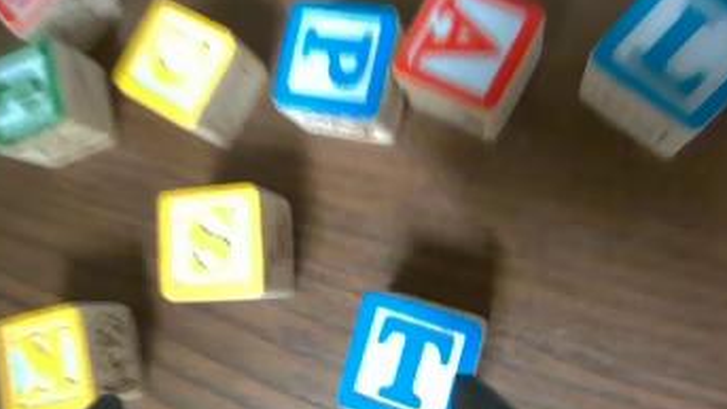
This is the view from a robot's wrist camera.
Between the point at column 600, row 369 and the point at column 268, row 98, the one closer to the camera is the point at column 600, row 369.
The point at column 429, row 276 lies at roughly 204 millimetres from the camera.
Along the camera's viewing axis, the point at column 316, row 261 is 212 millimetres out.
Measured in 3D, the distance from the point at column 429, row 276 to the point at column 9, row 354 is 128 millimetres.
